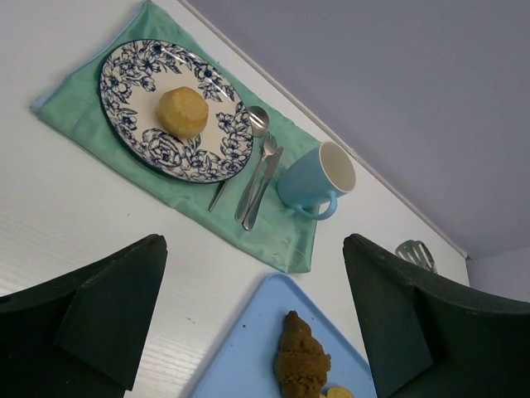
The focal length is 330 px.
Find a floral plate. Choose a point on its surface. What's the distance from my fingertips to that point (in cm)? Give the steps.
Where the fingertips would meet: at (254, 239), depth ≈ 14.9 cm
Floral plate: at (142, 70), depth ≈ 41.7 cm
Ahead = object depth − fingertip depth = 41.7 − 14.9 = 26.8 cm
Right of the fingertips ≈ -15.6 cm
Down from the fingertips ≈ -18.9 cm
Distance = √(ahead² + right² + down²) = √(26.8² + (-15.6)² + (-18.9)²) = 36.3 cm
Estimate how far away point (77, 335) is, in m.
0.08
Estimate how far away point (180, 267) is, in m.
0.36
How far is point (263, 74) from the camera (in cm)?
64.6
